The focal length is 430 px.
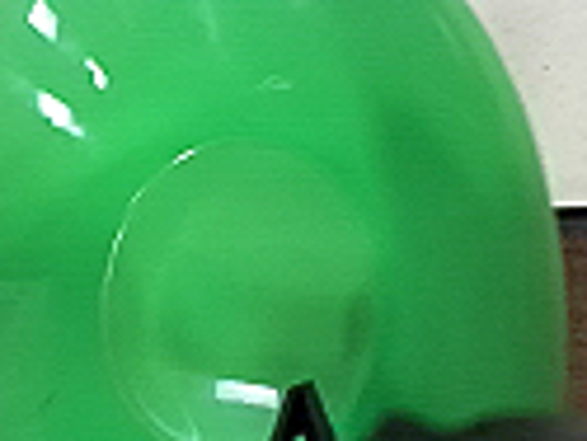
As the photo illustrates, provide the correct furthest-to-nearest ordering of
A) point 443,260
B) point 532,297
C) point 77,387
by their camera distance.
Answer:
point 77,387 → point 443,260 → point 532,297

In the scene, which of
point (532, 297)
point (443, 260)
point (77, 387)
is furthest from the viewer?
point (77, 387)

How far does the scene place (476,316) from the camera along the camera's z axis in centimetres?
9.2

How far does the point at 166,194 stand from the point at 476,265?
146 mm

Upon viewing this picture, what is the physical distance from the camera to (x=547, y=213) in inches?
3.05

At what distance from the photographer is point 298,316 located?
16.4 cm

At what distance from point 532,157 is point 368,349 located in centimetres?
8.1

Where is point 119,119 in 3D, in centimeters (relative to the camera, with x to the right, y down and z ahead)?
(-7.6, -4.4, 18.3)

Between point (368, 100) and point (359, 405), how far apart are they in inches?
3.82

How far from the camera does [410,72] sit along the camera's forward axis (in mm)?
99

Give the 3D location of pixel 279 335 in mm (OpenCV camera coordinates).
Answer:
(-6, 46, 170)

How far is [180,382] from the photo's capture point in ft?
0.621

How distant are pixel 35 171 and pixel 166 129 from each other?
0.062 meters

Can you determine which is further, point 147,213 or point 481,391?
point 147,213

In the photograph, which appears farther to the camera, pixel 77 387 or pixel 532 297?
pixel 77 387

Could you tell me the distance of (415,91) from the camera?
10.0 cm

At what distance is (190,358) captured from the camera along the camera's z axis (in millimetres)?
189

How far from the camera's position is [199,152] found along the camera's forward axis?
0.190 m

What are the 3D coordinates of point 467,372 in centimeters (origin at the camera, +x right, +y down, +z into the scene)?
(3.6, 3.2, 8.9)

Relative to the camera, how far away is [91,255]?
198 millimetres

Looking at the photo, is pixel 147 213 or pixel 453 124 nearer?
pixel 453 124

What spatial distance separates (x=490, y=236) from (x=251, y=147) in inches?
4.50

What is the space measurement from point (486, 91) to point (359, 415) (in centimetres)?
10.7
